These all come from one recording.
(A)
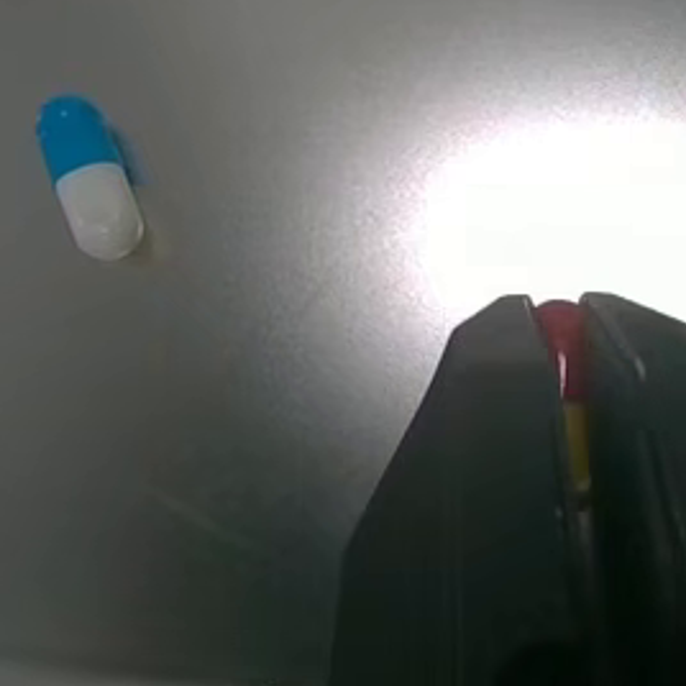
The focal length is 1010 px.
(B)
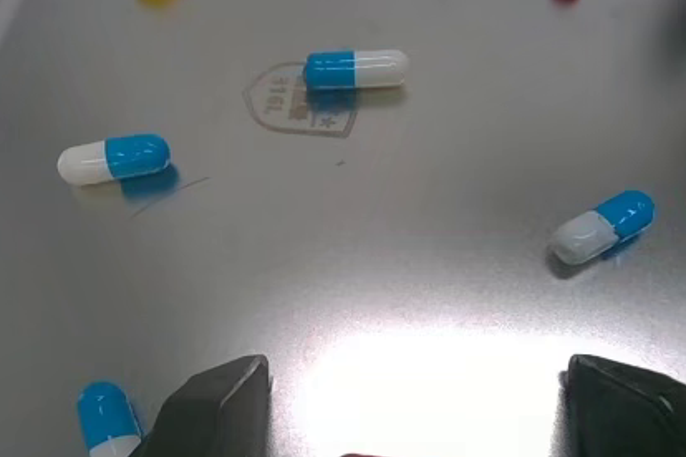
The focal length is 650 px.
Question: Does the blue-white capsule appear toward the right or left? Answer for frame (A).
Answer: left

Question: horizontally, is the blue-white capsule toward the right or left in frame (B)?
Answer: right

